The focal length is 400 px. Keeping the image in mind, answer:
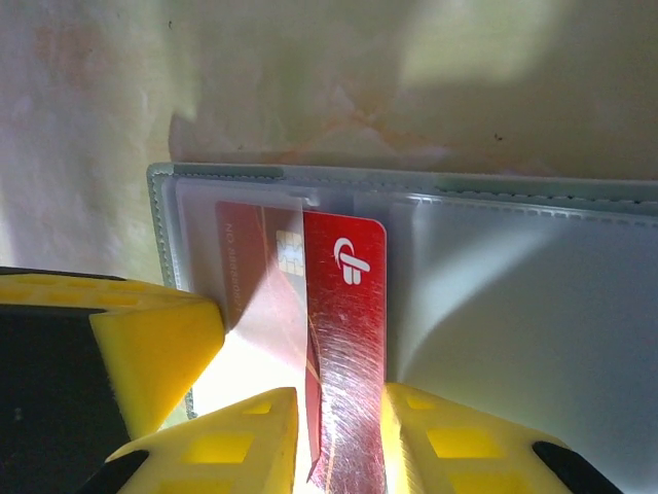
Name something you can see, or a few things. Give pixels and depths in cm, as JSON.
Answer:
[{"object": "red card", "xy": [348, 341], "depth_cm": 9.7}]

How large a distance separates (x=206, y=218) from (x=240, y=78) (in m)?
0.041

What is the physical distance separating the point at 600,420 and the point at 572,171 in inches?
1.77

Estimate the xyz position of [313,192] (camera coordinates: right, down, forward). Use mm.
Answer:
(-4, -13, 94)

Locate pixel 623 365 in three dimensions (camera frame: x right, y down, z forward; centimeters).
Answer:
(4.9, 2.0, 6.6)

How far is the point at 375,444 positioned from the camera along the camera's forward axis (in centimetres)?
10.1

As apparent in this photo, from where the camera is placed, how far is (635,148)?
0.063 m

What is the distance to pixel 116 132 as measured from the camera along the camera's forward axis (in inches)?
5.97

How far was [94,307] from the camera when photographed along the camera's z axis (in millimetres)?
96

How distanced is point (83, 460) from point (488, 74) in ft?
0.392

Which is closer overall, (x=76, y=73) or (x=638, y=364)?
(x=638, y=364)

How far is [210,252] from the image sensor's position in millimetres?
123

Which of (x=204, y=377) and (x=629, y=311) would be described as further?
(x=204, y=377)

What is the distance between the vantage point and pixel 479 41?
7.2 cm

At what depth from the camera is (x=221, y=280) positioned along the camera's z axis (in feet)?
0.406

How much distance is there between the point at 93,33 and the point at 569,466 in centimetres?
18.4

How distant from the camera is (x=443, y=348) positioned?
86 millimetres
